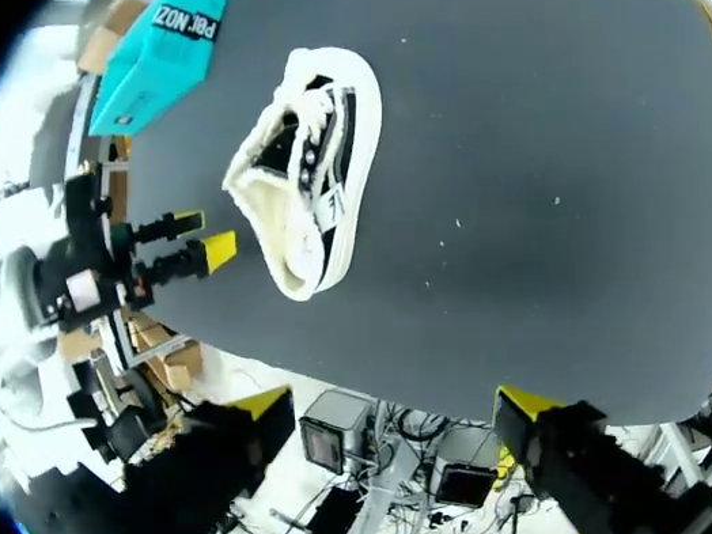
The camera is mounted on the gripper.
Where along the depth axis is the shoe at column 310, row 167, counting from the camera? Tell me briefly.
=> It's roughly 22.1 cm from the lens.
Where along the depth axis is the point at column 224, row 226, counting from the camera? Tell me briefly.
=> It's roughly 38.1 cm from the lens.
Where along the depth axis is the point at column 556, row 363, counting from the camera? Tell me briefly.
=> It's roughly 22.4 cm from the lens.
Where along the depth axis is the point at column 409, row 319, counting from the camera? Tell me briefly.
=> It's roughly 28.6 cm from the lens.
Where along the depth axis is the point at column 500, row 307, counting from the camera? Tell me briefly.
=> It's roughly 24.3 cm from the lens.
Where along the depth axis is the point at column 545, row 290, counting from the camera? Tell me briefly.
=> It's roughly 22.1 cm from the lens.
camera to the point at column 400, row 256 distance pls
Tell me briefly.
=> About 27.8 cm.
From this vantage point, how far off is the point at column 211, row 247? Tell me briefly.
=> 23.2 cm from the camera.
